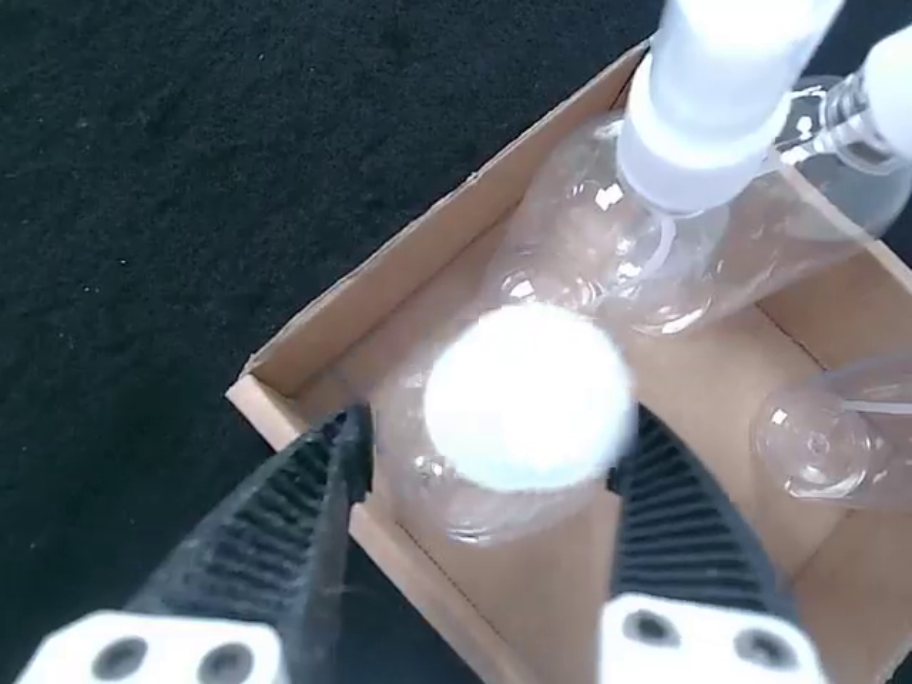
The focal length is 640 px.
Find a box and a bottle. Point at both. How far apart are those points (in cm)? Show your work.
Box: pixel (517, 604), depth: about 19.2 cm
Bottle: pixel (831, 435), depth: about 20.9 cm
Gap across the image: about 11.3 cm
Depth gap = 20.9 - 19.2 = 1.7 cm
Straight-line distance = sqrt(gap across the image^2 + depth gap^2) = sqrt(11.3^2 + 1.7^2) = 11.4 cm
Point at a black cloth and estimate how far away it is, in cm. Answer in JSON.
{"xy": [207, 156], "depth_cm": 21.7}
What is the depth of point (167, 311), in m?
0.205
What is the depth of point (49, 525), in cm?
18.9
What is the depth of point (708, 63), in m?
0.087
